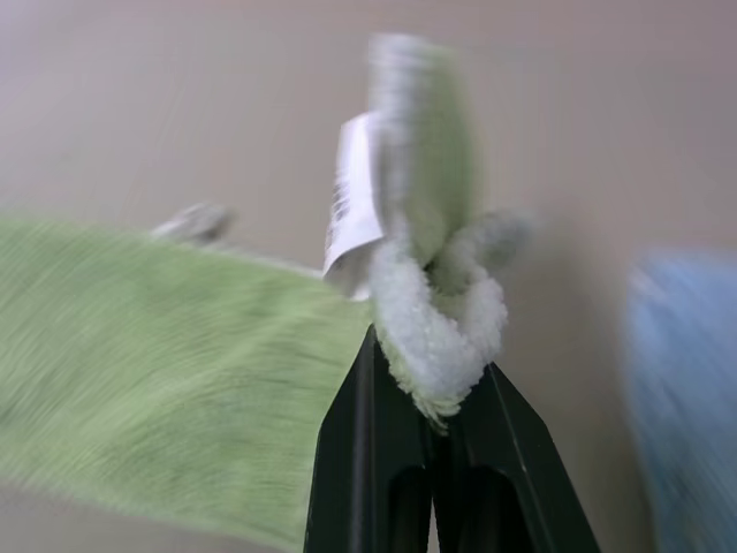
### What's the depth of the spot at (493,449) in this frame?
The picture puts the spot at (493,449) at a depth of 6.0 cm.

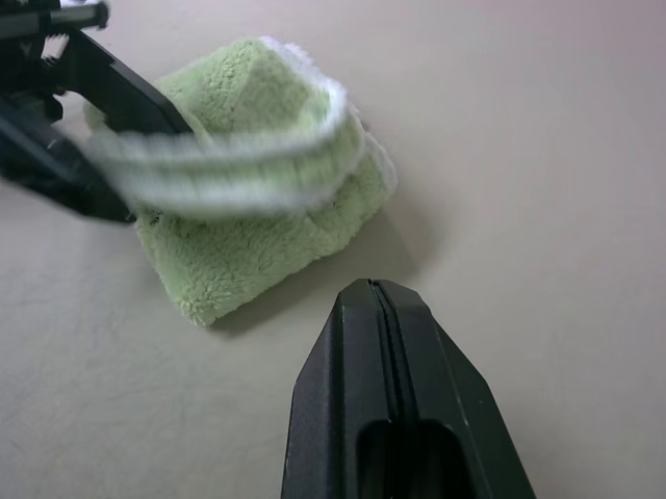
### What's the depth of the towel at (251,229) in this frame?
The picture puts the towel at (251,229) at a depth of 17.6 cm.

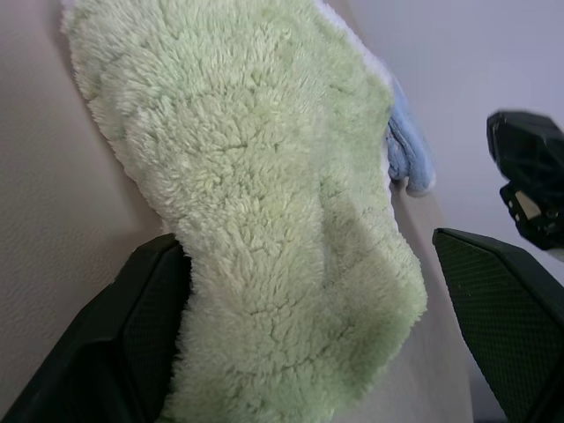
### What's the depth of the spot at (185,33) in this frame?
The picture puts the spot at (185,33) at a depth of 8.4 cm.

